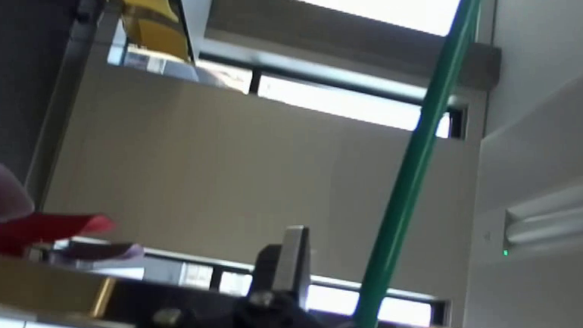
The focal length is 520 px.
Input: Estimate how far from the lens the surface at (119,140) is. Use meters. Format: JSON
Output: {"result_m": 3.58}
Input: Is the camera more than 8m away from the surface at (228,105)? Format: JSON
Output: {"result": false}
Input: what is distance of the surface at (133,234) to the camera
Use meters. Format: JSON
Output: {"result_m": 3.46}
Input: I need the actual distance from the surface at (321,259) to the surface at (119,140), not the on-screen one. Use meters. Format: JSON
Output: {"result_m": 1.56}
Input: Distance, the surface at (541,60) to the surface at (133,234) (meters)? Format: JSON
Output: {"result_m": 2.78}
